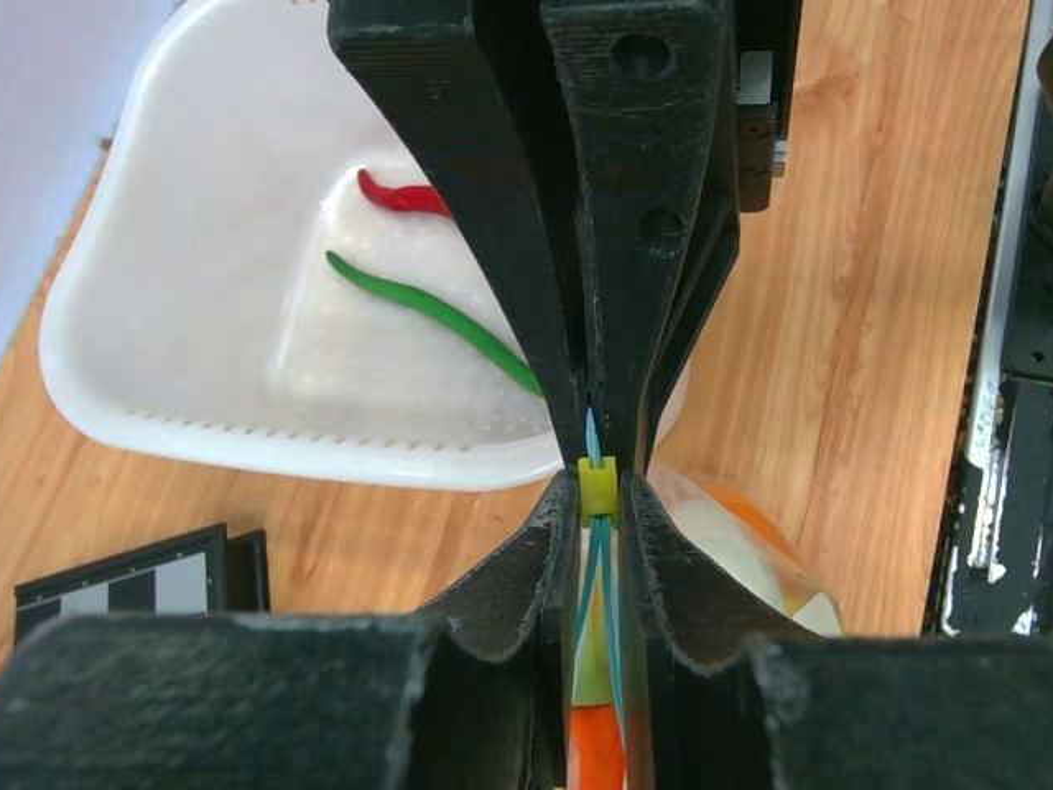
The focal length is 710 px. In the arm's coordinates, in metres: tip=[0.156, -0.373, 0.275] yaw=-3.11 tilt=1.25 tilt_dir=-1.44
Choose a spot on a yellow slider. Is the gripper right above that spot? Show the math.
Yellow slider: at (599, 481)
Where the gripper would land: (733, 591)
Gap right in the picture ≈ 0.002 m
Gap up in the picture ≈ -0.001 m
Picture right, in the arm's axes = (cos(yaw), sin(yaw)) = (cos(-3.11), sin(-3.11)) = (-1.000, -0.032)
Picture up, in the arm's axes = (-sin(yaw), cos(yaw)) = (0.032, -1.000)
Move = gap right × picture right + gap up × picture up = 0.002 × (-1.000, -0.032) + (-0.001) × (0.032, -1.000) = (-0.002, 0.001) m
Target = tip + move = (0.156, -0.373) + (-0.002, 0.001) = (0.154, -0.372) m
Length of the move = √((-0.002)² + 0.001²) = 0.002 m
Lined up (within 0.02 m)? 0.002 < 0.02, so yes
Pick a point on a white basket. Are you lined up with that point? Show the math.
White basket: at (163, 379)
Where the gripper would land: (733, 591)
Gap right in the picture ≈ -0.296 m
Gap up in the picture ≈ 0.106 m
Picture right, in the arm's axes = (cos(yaw), sin(yaw)) = (cos(-3.11), sin(-3.11)) = (-1.000, -0.032)
Picture up, in the arm's axes = (-sin(yaw), cos(yaw)) = (0.032, -1.000)
Move = gap right × picture right + gap up × picture up = -0.296 × (-1.000, -0.032) + 0.106 × (0.032, -1.000) = (0.299, -0.097) m
Target = tip + move = (0.156, -0.373) + (0.299, -0.097) = (0.455, -0.470) m
Length of the move = √(0.299² + (-0.097)²) = 0.314 m
Lined up (within 0.02 m)? 0.314 ≥ 0.02, so no
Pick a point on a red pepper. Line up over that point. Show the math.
Red pepper: at (398, 198)
Where the gripper would land: (733, 591)
Gap right in the picture ≈ -0.219 m
Gap up in the picture ≈ 0.269 m
Picture right, in the arm's axes = (cos(yaw), sin(yaw)) = (cos(-3.11), sin(-3.11)) = (-1.000, -0.032)
Picture up, in the arm's axes = (-sin(yaw), cos(yaw)) = (0.032, -1.000)
Move = gap right × picture right + gap up × picture up = -0.219 × (-1.000, -0.032) + 0.269 × (0.032, -1.000) = (0.228, -0.262) m
Target = tip + move = (0.156, -0.373) + (0.228, -0.262) = (0.384, -0.635) m
Length of the move = √(0.228² + (-0.262)²) = 0.347 m
Lined up before moving (within 0.02 m)? 0.347 ≥ 0.02, so no
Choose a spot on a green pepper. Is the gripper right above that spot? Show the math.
Green pepper: at (428, 308)
Where the gripper would land: (733, 591)
Gap right in the picture ≈ -0.188 m
Gap up in the picture ≈ 0.181 m
Picture right, in the arm's axes = (cos(yaw), sin(yaw)) = (cos(-3.11), sin(-3.11)) = (-1.000, -0.032)
Picture up, in the arm's axes = (-sin(yaw), cos(yaw)) = (0.032, -1.000)
Move = gap right × picture right + gap up × picture up = -0.188 × (-1.000, -0.032) + 0.181 × (0.032, -1.000) = (0.194, -0.175) m
Target = tip + move = (0.156, -0.373) + (0.194, -0.175) = (0.350, -0.548) m
Length of the move = √(0.194² + (-0.175)²) = 0.261 m
Lined up (within 0.02 m)? 0.261 ≥ 0.02, so no
